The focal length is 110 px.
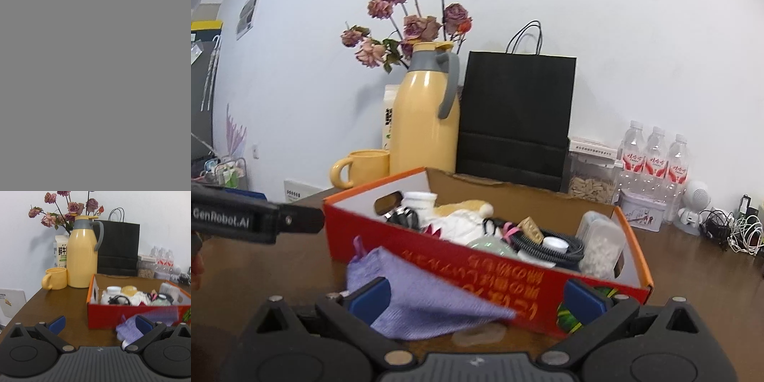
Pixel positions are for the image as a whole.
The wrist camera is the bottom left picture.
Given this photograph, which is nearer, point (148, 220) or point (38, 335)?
point (38, 335)

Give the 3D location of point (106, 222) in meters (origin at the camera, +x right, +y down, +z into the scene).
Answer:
(0.055, -0.344, 0.513)

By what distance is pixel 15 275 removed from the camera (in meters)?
0.725

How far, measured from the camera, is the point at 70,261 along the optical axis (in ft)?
1.451

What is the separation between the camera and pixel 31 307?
12.24 inches

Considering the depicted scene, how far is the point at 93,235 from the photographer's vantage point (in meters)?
0.427

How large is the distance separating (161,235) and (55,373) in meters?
0.839

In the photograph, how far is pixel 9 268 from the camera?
702mm

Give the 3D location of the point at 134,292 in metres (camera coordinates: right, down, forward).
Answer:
(0.112, 0.018, 0.301)

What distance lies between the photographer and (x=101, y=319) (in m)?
0.226

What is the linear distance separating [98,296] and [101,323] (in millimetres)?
163

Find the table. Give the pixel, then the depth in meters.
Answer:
[60,307], 0.326 meters

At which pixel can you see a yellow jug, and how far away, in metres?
(83, 257), 0.427 metres

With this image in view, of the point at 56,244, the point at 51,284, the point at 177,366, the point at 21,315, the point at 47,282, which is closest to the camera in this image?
the point at 177,366

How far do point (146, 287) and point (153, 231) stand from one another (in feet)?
1.443

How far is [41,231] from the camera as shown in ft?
2.021

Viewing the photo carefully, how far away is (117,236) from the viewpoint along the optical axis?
0.533 metres

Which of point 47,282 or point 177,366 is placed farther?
point 47,282

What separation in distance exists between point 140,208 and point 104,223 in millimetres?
303
